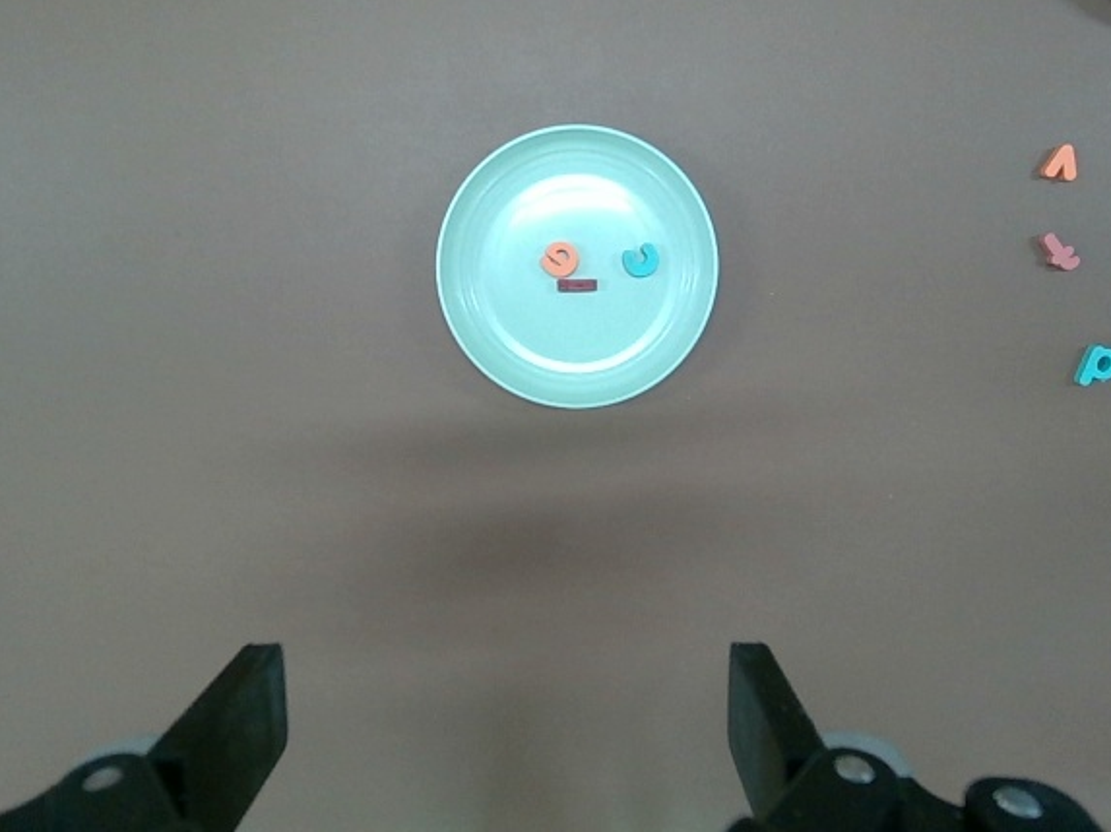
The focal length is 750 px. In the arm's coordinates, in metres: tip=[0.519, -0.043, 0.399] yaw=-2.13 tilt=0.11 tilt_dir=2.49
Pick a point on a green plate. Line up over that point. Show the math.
Green plate: pixel (596, 191)
Where the gripper would land: (547, 355)
Error right in the picture ≈ 0.036 m
Error up in the picture ≈ 0.117 m
Picture right, in the arm's axes = (cos(yaw), sin(yaw)) = (cos(-2.13), sin(-2.13)) = (-0.531, -0.848)
Picture up, in the arm's axes = (-sin(yaw), cos(yaw)) = (0.848, -0.531)
Move = error right × picture right + error up × picture up = 0.036 × (-0.531, -0.848) + 0.117 × (0.848, -0.531) = (0.080, -0.093) m
Goal = tip + move = (0.519, -0.043) + (0.080, -0.093) = (0.599, -0.136) m
Distance to move = √(0.080² + (-0.093)²) = 0.123 m
Lined up to begin with (within 0.02 m)? 0.123 ≥ 0.02, so no
